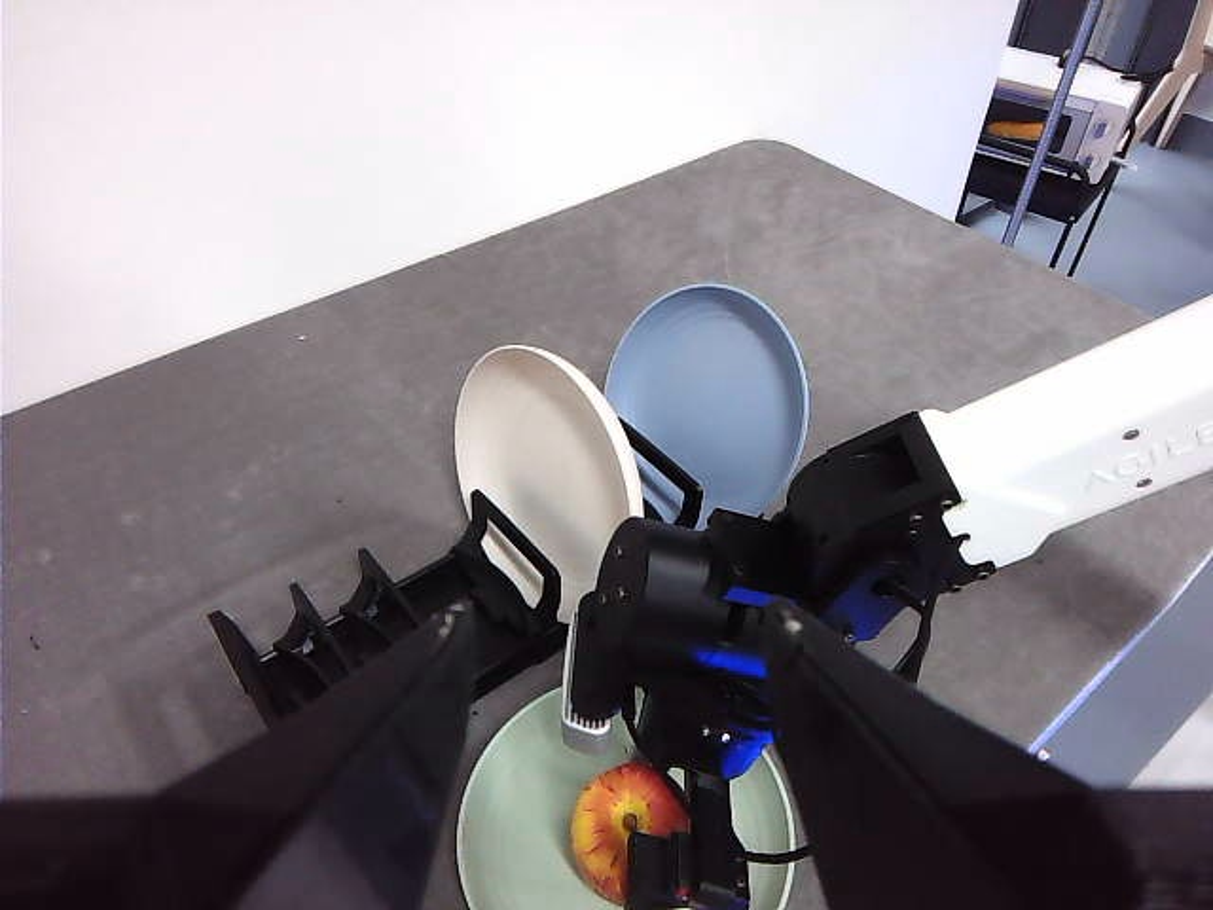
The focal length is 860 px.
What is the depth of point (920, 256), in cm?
101.3
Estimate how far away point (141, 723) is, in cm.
58.1
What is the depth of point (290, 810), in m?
0.074
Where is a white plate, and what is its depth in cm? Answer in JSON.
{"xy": [541, 444], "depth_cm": 62.0}
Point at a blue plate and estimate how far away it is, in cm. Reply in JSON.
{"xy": [706, 378], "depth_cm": 68.8}
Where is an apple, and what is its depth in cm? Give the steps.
Pixel: (630, 797)
Opposite edges: (581, 871), (663, 777)
Size in pixels = sqrt((663 - 581)^2 + (871 - 777)^2) = 125 px
True size ≈ 6.6 cm
Distance = focal length * true size / size in pixels = 860 * 6.6 / 125 = 45.4 cm
